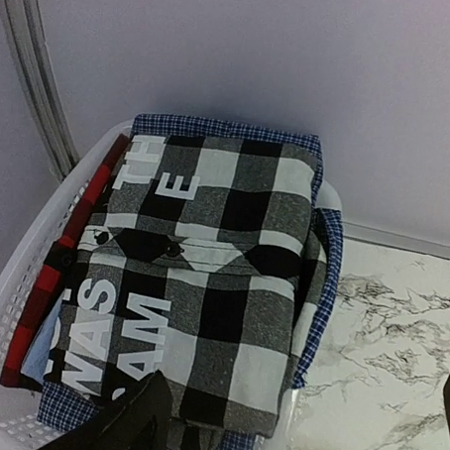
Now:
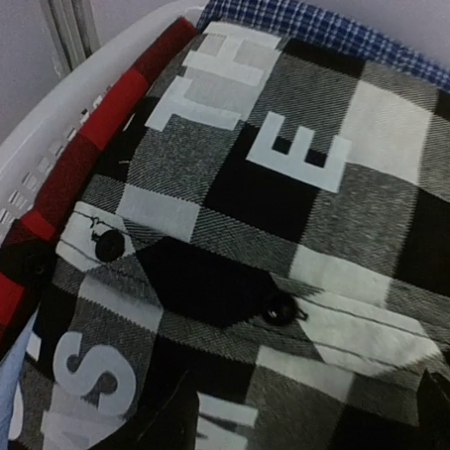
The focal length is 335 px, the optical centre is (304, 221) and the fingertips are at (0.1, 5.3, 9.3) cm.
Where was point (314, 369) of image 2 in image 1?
[191, 274]
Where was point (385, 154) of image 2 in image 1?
[216, 178]
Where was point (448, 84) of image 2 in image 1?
[256, 134]
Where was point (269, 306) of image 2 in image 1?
[168, 249]
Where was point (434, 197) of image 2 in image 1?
[240, 191]
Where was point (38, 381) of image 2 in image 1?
[69, 309]
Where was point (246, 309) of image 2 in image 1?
[159, 252]
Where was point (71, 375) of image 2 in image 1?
[86, 299]
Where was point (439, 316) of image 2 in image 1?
[242, 240]
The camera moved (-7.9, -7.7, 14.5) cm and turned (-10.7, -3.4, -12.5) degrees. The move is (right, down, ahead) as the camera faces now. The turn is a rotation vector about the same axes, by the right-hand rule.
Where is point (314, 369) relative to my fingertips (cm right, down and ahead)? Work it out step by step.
Match in image 1: (191, 274)
Lens distortion: large, but it mostly cancels out here
With the camera's turn undone = (191, 274) rotated by (10.7, 3.4, 12.5) degrees = (211, 188)
Parallax in y = 188 − 369 = -181 px
Pixels from centre = 188 − 221 = -33 px
Depth = (focal length × move down − pixels from centre × move ahead) / parallax = (335 × (-7.7) − (-33) × 14.5) / (-181) = (-2579.5 − (-478.5)) / (-181) = -2101 / (-181) = 11.6 cm
Right of the camera ≈ 0.4 cm
Down from the camera ≈ 5.5 cm
Offset = (right, down, depth) − fingertips = (0.4, 5.5, 11.6) − (0.1, 5.3, 9.3) = (0.3, 0.2, 2.3) cm
Between the fingers? no
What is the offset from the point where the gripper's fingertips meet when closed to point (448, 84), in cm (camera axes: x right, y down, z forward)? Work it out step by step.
Match in image 1: (256, 134)
Lens distortion: too large to triangulate
Depth by eye ≈ 15.6 cm
Right of the camera ≈ 7.6 cm
Down from the camera ≈ -7.2 cm
Offset = (right, down, depth) − fingertips = (7.6, -7.2, 15.6) − (0.1, 5.3, 9.3) = (7.5, -12.5, 6.3) cm
Between the fingers? no
